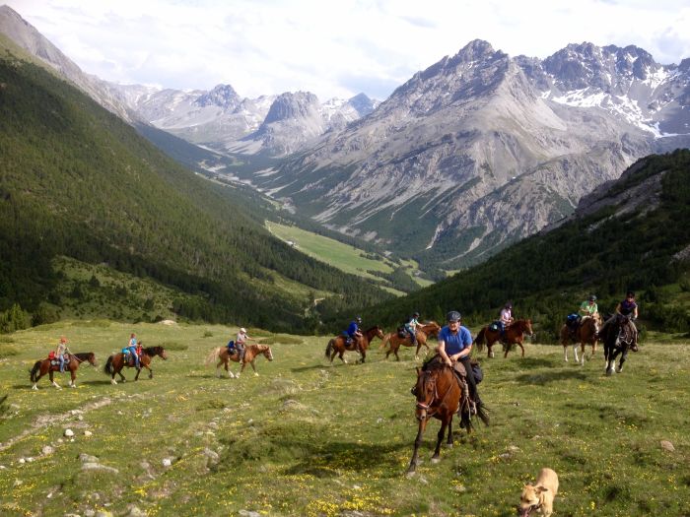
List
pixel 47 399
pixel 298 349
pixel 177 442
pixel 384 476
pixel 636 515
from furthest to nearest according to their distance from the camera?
pixel 298 349, pixel 47 399, pixel 177 442, pixel 384 476, pixel 636 515

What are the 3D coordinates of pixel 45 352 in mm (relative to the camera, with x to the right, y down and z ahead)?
(-33558, 10504, 52438)

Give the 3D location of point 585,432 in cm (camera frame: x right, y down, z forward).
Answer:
(994, 723, 1936)

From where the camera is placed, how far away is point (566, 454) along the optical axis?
17.2 m

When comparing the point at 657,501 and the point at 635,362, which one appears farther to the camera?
the point at 635,362

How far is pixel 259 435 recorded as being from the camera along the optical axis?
21781mm

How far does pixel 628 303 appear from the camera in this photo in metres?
29.0

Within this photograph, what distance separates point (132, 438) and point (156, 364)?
82.1ft

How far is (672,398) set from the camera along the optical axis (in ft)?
76.5

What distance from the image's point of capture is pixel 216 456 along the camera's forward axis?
2097 centimetres

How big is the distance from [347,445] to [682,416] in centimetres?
1473

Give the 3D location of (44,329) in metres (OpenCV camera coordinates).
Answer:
(-47.75, 11.29, 74.38)

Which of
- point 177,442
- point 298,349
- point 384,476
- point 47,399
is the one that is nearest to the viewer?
point 384,476

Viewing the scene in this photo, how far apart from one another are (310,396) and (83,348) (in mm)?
37984

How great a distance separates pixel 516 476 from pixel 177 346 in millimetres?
50044

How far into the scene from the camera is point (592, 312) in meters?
35.4

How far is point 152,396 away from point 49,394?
770cm

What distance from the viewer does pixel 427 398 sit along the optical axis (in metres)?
16.8

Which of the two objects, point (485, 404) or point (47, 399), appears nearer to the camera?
point (485, 404)

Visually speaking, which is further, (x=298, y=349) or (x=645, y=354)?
(x=298, y=349)

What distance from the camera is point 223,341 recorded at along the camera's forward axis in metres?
67.6

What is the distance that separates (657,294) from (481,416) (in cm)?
7496

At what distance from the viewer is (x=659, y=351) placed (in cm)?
3756
